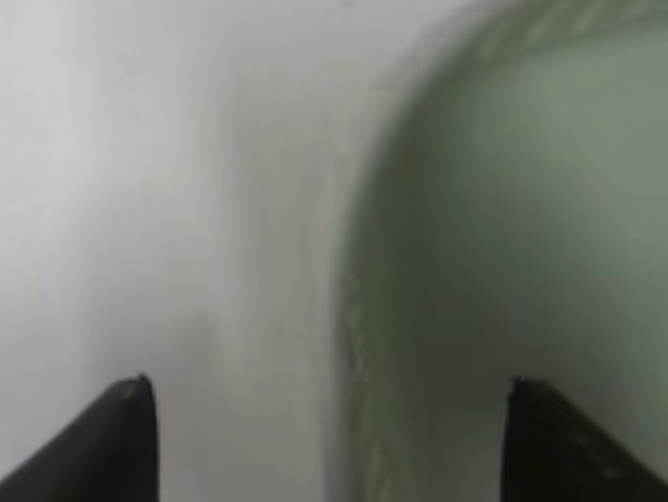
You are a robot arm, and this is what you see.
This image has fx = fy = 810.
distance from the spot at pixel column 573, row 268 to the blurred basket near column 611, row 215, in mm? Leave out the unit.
13
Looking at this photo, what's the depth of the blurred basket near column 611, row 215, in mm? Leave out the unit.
160
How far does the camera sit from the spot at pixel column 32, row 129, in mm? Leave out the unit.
145
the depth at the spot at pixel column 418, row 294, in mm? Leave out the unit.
158
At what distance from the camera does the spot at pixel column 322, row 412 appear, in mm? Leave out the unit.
166
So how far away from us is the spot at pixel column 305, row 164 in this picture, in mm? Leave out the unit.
154
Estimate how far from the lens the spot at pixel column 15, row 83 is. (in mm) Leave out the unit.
143
